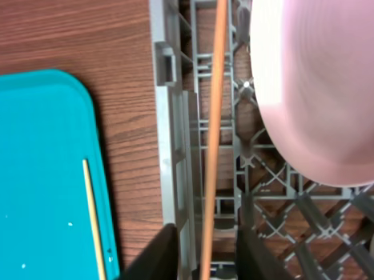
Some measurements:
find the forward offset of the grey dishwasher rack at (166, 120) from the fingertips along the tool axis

approx. 9.7 centimetres

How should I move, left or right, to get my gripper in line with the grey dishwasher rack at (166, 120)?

left

